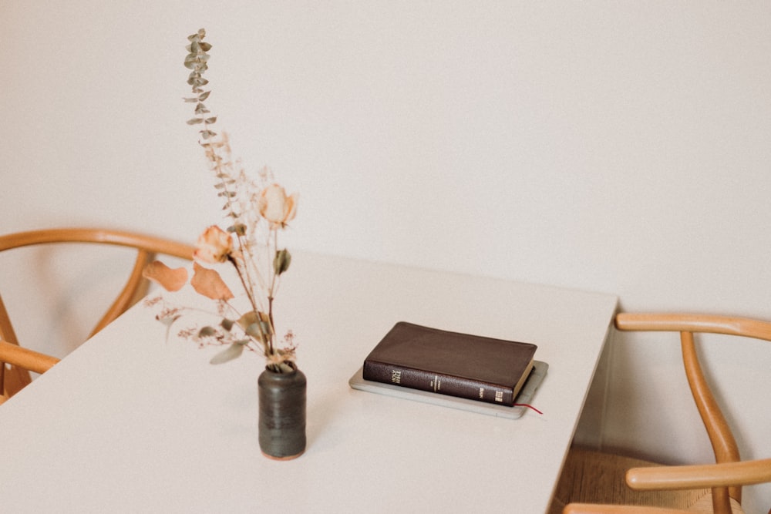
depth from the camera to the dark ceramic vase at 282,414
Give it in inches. 62.0 in
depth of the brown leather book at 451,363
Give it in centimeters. 178.3 cm
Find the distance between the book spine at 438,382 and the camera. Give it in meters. 1.744 m
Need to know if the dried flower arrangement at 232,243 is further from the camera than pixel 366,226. no
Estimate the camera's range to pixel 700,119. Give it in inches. 78.9 in
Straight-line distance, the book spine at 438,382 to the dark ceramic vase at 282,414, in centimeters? 27.0 cm
